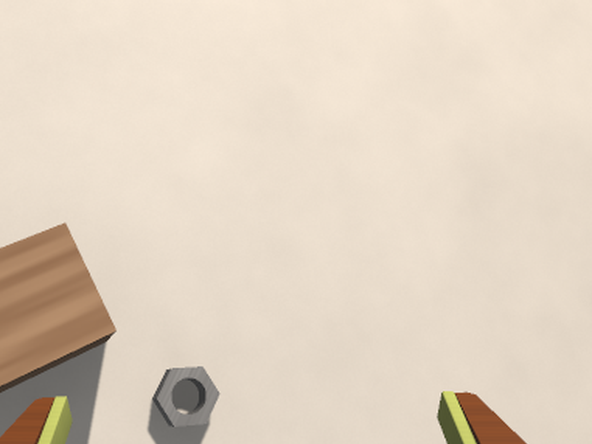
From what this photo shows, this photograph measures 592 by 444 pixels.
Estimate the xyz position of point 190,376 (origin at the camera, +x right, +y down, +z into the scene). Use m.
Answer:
(-0.036, 0.053, 0.197)

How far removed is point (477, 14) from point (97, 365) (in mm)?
256

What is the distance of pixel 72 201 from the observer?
208mm

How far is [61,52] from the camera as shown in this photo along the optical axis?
22.4 centimetres

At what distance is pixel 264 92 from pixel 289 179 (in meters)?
0.040

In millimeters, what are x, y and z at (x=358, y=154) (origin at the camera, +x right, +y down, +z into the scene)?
(27, -30, 264)

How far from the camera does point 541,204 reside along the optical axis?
296 millimetres

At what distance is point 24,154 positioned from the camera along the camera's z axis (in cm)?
20.6

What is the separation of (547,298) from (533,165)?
0.066 m

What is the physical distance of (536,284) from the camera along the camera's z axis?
281 mm

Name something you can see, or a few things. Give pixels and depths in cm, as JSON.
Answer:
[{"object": "nut", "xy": [204, 396], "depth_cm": 19.9}]

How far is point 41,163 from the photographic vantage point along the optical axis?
0.681 feet

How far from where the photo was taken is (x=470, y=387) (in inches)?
9.89

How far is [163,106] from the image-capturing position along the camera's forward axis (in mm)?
234
